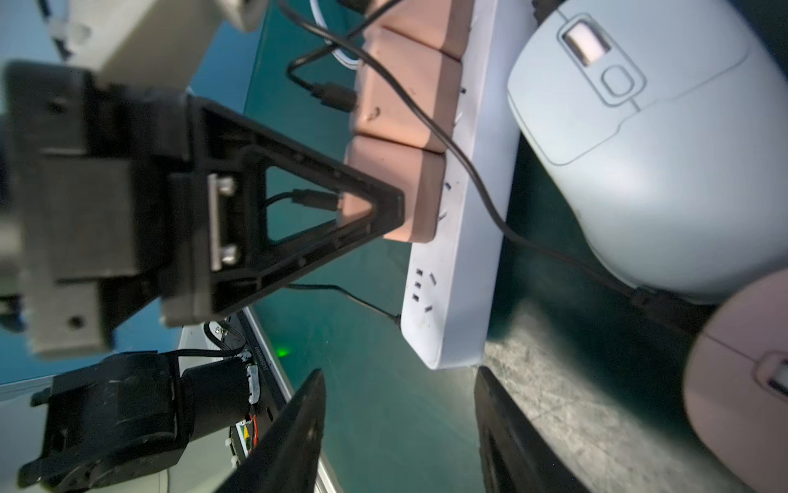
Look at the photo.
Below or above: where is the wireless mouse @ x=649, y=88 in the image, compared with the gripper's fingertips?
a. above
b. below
a
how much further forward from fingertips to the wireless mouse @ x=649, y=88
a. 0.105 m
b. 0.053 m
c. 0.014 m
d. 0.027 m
d
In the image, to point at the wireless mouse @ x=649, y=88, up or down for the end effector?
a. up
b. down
a
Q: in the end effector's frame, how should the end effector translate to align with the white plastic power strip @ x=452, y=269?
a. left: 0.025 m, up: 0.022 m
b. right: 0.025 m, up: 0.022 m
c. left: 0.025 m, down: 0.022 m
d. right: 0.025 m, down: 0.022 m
b
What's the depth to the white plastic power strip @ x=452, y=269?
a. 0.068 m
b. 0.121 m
b
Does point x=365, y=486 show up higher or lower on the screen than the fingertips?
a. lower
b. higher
a
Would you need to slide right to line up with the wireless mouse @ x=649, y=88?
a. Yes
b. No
a
